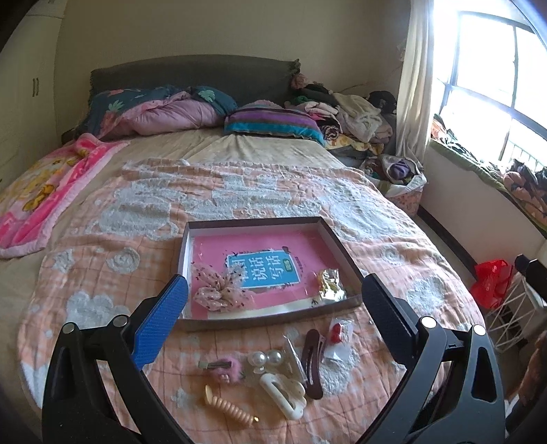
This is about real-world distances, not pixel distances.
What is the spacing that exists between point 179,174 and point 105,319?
0.515 metres

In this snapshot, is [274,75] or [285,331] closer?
[285,331]

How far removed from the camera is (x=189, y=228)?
1.368ft

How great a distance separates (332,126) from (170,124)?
1209mm

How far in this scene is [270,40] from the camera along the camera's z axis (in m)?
1.589

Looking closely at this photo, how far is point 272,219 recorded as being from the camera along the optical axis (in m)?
0.461

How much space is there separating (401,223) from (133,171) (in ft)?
2.944

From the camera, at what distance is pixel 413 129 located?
56.83 inches

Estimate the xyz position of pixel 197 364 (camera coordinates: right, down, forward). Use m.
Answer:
(-0.101, 0.189, 0.224)

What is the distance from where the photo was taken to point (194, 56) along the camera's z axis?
1507 mm

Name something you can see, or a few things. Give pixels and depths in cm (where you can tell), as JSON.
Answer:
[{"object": "brown snap clip", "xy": [313, 362], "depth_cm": 24.1}, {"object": "pink dotted fabric scrunchie", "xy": [218, 292], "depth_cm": 29.6}, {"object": "shallow open box", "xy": [270, 319], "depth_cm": 27.4}, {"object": "cream spiral hair stick", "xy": [228, 406]}, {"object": "pink fuzzy clip", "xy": [224, 367], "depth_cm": 20.7}]

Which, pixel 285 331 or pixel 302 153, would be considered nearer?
pixel 285 331

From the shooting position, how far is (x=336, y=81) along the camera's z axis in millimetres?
1911

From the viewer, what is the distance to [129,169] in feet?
2.089

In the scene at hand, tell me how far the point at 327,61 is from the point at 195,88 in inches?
60.65

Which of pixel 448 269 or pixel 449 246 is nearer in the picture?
pixel 448 269

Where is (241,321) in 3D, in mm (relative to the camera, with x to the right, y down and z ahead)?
(-43, 134, 262)

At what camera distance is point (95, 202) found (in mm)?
464
